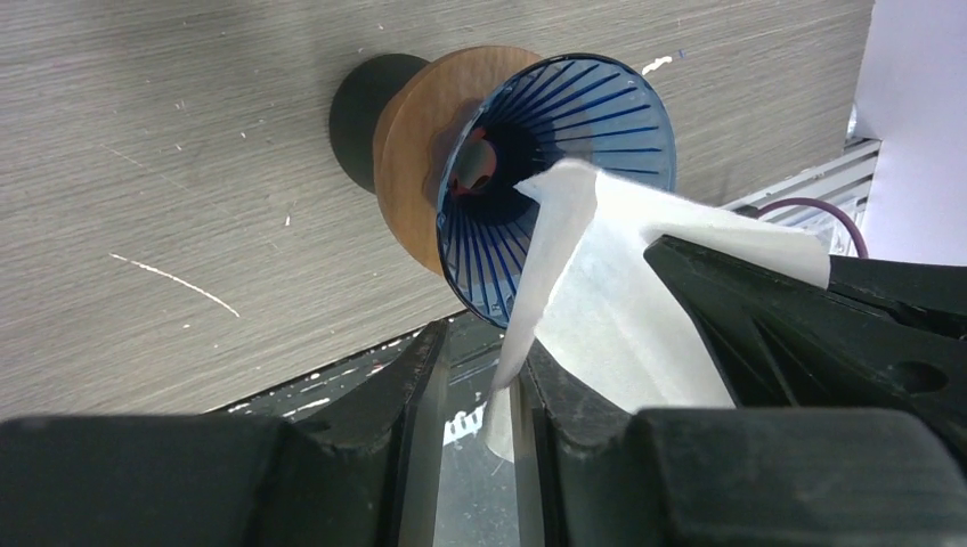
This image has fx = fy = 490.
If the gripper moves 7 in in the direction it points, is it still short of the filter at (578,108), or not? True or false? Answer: False
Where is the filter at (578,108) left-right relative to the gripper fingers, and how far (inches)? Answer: 1.5 in right
